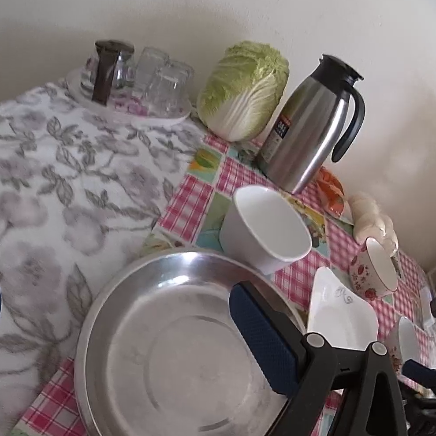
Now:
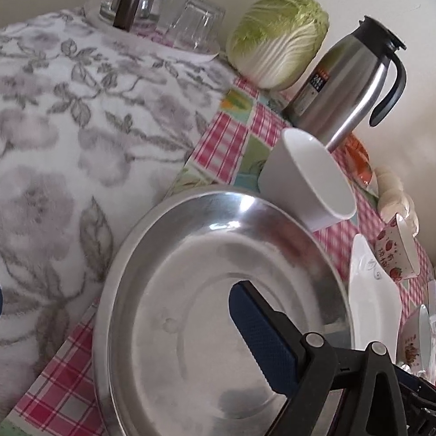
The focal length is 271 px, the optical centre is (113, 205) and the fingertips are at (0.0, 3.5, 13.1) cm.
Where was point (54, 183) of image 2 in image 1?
[46, 254]
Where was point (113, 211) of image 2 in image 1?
[91, 274]
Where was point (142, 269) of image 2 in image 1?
[113, 317]
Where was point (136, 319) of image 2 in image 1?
[109, 354]
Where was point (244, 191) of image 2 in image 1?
[201, 249]
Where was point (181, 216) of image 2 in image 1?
[143, 276]
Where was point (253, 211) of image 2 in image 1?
[208, 265]
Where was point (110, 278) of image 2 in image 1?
[86, 324]
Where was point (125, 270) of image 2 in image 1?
[97, 319]
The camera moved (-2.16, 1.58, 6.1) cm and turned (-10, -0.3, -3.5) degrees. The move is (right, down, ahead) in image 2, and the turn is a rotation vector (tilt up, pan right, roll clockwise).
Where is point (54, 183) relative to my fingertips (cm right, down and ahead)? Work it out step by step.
Same point in image 1: (46, 254)
Lens distortion: too large to triangulate
Depth by eye ≈ 20.0 cm
Right of the camera ≈ -4.5 cm
Down from the camera ≈ -1.7 cm
Offset = (right, down, depth) - fingertips = (-4.5, -1.7, 20.0) - (0.0, 3.5, 13.1) = (-4.5, -5.2, 6.9) cm
If I closed now, would that point be between the fingertips? no
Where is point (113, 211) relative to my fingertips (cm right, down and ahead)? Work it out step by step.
Same point in image 1: (91, 274)
Lens distortion: small
Corrected for the turn = (91, 274) rotated by (10, 0.3, 3.5) degrees = (90, 224)
Disparity in x = 90 - 113 = -23 px
Pixels from centre = 90 - 113 = -23 px
Depth = (focal length · move right - pixels from centre · move ahead) / disparity = (271 · (-2.16) - (-23) · 6.1) / (-23) = (-585.36 - (-140.3)) / (-23) = -445.06 / (-23) = 19.4 cm
Right of the camera = (x - centre x) · depth / focal length = (113 - 113) · 19.4 / 271 = 0.0 cm
Down from the camera = (y - centre y) · depth / focal length = (211 - 205) · 19.4 / 271 = 0.4 cm
Offset = (right, down, depth) - fingertips = (0.0, 0.4, 19.4) - (0.0, 3.5, 13.1) = (0.0, -3.1, 6.3) cm
If I closed now, would that point be between the fingertips? no
